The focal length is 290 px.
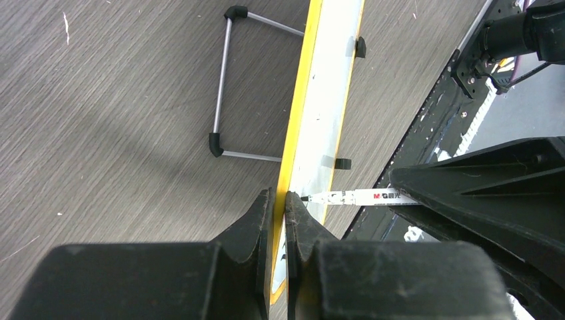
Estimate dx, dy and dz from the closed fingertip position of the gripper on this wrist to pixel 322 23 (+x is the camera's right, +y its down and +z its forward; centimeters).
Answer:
(2.3, -9.0, -0.1)

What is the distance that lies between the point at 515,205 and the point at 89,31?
33.0 cm

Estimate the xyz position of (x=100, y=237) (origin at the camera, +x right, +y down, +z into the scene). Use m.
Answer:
(-0.170, 0.071, 0.267)

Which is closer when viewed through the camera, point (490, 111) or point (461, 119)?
point (461, 119)

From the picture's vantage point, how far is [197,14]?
28.5 centimetres

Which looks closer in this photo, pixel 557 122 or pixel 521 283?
pixel 521 283

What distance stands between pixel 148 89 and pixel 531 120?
696 mm

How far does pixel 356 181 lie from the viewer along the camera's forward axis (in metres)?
0.393

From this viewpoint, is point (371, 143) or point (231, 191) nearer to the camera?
point (231, 191)

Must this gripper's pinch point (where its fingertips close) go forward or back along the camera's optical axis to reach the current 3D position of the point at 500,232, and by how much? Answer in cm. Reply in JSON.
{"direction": "back", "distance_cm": 2.1}

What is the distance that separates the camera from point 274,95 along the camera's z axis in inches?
12.96

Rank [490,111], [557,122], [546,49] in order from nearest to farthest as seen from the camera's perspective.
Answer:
[546,49]
[490,111]
[557,122]

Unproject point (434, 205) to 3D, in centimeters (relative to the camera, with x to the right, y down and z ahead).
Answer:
(8.1, 2.3, 15.2)

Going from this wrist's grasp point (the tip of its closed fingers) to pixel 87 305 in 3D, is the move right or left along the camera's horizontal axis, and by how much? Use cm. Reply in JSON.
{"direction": "left", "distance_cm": 1.8}

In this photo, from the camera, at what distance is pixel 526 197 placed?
139 mm

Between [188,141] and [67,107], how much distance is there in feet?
0.344

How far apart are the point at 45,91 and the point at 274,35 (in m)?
0.223

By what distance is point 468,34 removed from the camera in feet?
1.518

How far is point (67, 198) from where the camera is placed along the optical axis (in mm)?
253

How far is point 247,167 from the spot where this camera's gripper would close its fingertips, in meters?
0.178

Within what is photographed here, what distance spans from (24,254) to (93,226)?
0.177 ft

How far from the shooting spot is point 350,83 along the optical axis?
1.212ft

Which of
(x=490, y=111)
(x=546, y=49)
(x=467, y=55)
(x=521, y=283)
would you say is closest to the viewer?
(x=521, y=283)

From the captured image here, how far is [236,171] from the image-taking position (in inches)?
12.51

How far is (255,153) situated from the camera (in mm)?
326

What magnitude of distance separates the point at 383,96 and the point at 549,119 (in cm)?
47.1

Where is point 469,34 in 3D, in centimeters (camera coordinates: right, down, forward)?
(30.4, -20.7, 46.3)
